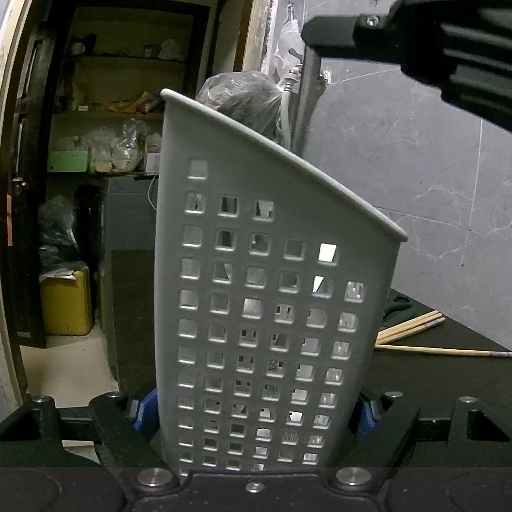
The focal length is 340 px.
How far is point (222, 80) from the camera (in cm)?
66.0
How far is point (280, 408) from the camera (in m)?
0.105
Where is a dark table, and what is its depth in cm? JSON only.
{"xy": [478, 384], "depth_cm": 28.8}
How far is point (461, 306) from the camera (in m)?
0.469
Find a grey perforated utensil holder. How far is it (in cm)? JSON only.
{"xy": [265, 280], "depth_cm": 9.1}
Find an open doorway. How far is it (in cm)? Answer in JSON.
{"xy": [93, 189], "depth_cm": 173.9}
